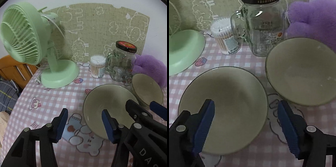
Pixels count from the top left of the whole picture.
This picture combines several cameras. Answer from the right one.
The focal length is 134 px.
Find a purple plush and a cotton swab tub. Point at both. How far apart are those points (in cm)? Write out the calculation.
Purple plush: pixel (331, 26), depth ≈ 21.5 cm
Cotton swab tub: pixel (225, 36), depth ≈ 27.1 cm
Gap in the image plane ≈ 21.2 cm
Depth gap = 27.1 − 21.5 = 5.6 cm
Distance = √(gap in the image plane² + depth gap²) = √(21.2² + 5.6²) = 21.9 cm
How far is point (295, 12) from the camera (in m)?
0.260
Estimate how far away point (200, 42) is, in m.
0.342
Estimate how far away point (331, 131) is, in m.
0.173
